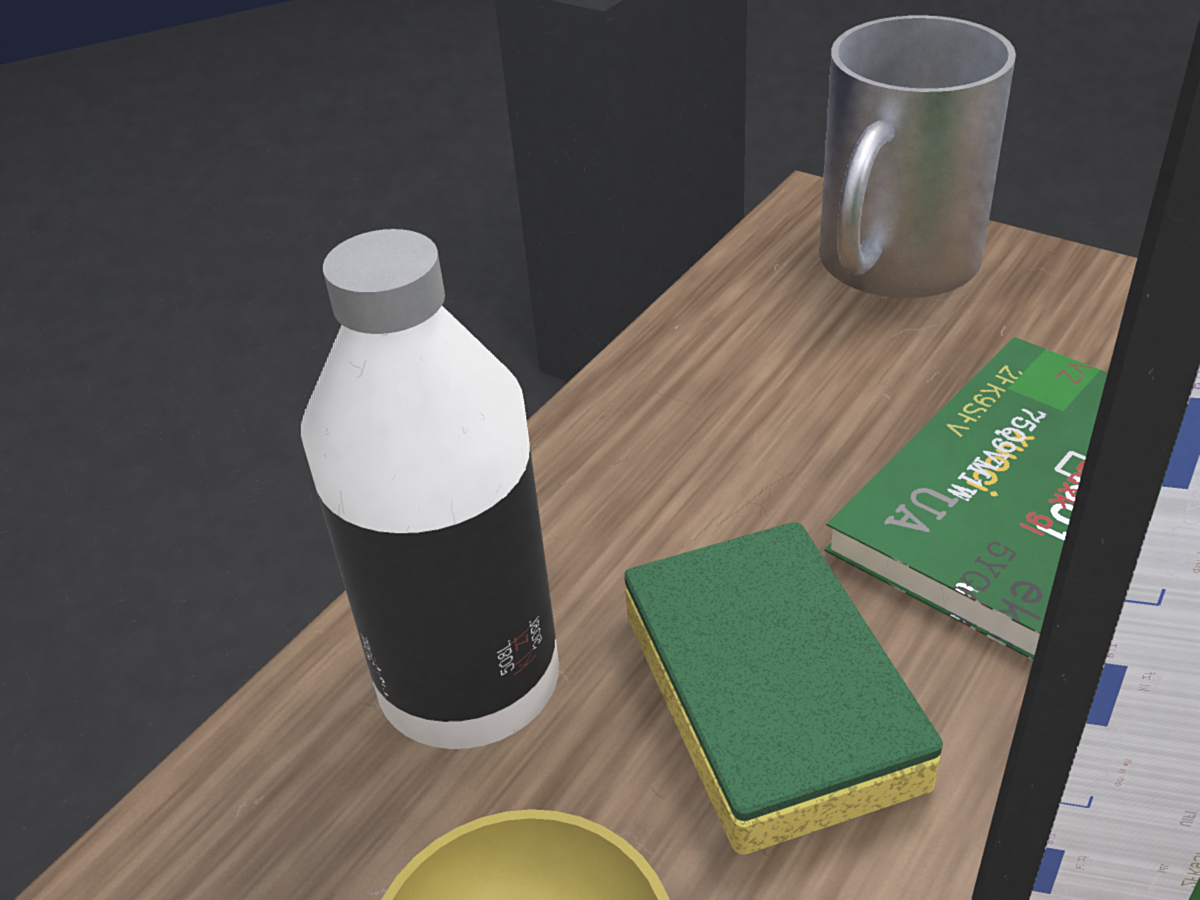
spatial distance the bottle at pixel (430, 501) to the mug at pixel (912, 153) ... 0.306 metres
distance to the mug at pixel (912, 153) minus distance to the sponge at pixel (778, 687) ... 0.147 metres
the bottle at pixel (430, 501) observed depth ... 0.339 metres
